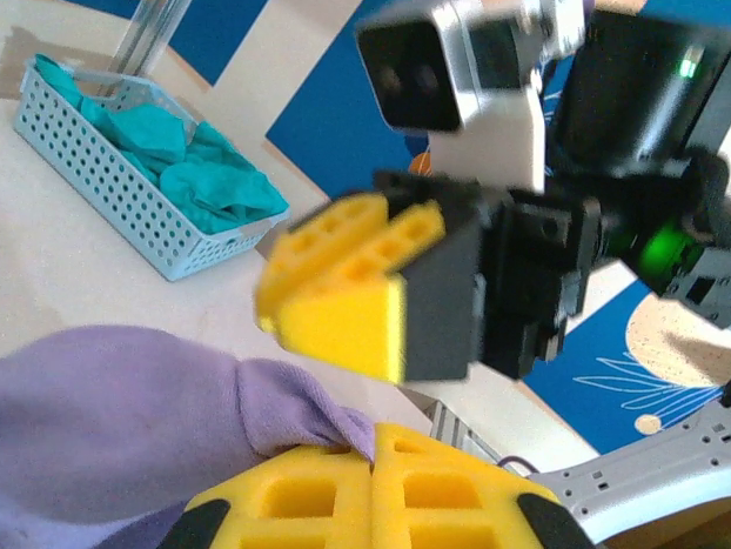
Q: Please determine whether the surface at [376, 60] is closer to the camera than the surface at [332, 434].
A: No
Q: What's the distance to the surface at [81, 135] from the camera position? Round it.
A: 51 cm
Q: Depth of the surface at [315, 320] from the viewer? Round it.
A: 13 cm
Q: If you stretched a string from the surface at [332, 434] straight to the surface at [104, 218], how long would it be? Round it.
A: 55 cm
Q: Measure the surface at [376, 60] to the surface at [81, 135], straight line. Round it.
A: 47 cm
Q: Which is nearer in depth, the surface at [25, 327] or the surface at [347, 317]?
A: The surface at [347, 317]
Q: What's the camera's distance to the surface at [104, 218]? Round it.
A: 53 cm
